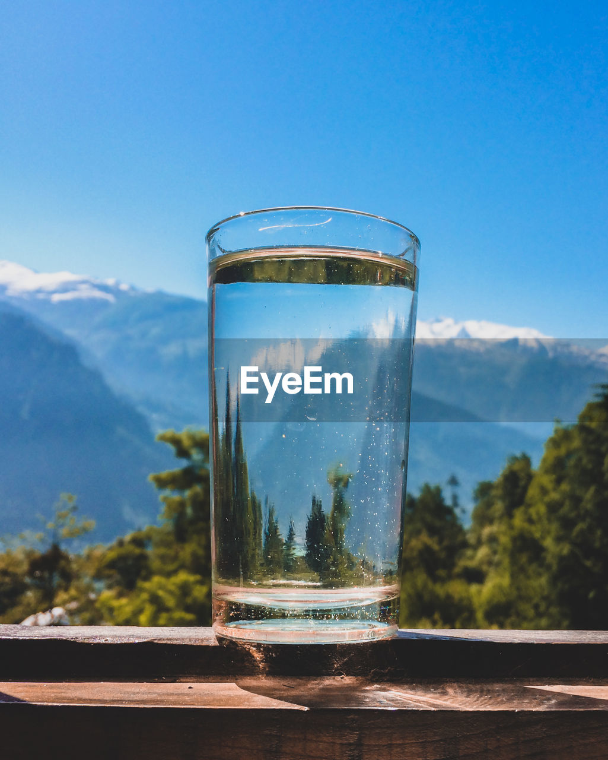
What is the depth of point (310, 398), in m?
0.205
